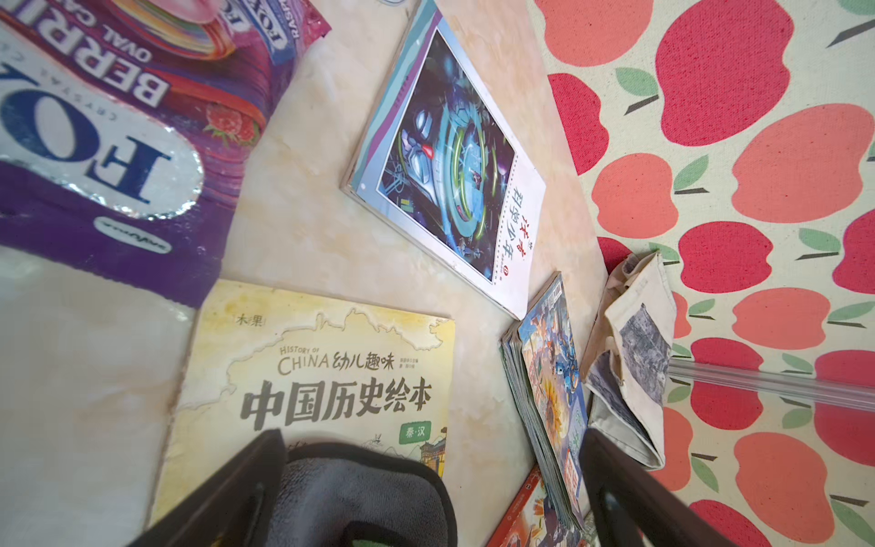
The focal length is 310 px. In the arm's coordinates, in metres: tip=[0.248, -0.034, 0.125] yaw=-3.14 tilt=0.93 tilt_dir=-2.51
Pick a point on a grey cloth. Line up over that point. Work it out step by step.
Grey cloth: pixel (332, 491)
Going straight down, the gripper lands at: (284, 367)
Error right in the image ~ 0.025 m
Error up in the image ~ -0.073 m
Image right, in the arm's axes = (cos(yaw), sin(yaw)) = (cos(-3.14), sin(-3.14)) = (-1.000, -0.002)
Image up, in the arm's axes = (-sin(yaw), cos(yaw)) = (0.002, -1.000)
Move = error right * image right + error up * image up = 0.025 * (-1.000, -0.002) + (-0.073) * (0.002, -1.000) = (-0.025, 0.073) m
Goal = tip + move = (0.248, -0.034) + (-0.025, 0.073) = (0.223, 0.039) m
Distance to move = sqrt((-0.025)**2 + 0.073**2) = 0.077 m
Already lined up (within 0.02 m)? 0.077 >= 0.02, so no
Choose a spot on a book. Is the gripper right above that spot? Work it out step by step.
Book: pixel (442, 173)
Going straight down, the gripper lands at: (284, 367)
Error right in the image ~ 0.132 m
Error up in the image ~ 0.133 m
Image right, in the arm's axes = (cos(yaw), sin(yaw)) = (cos(-3.14), sin(-3.14)) = (-1.000, -0.002)
Image up, in the arm's axes = (-sin(yaw), cos(yaw)) = (0.002, -1.000)
Move = error right * image right + error up * image up = 0.132 * (-1.000, -0.002) + 0.133 * (0.002, -1.000) = (-0.132, -0.133) m
Goal = tip + move = (0.248, -0.034) + (-0.132, -0.133) = (0.116, -0.167) m
Distance to move = sqrt((-0.132)**2 + (-0.133)**2) = 0.187 m
Lined up (within 0.02 m)? 0.187 >= 0.02, so no
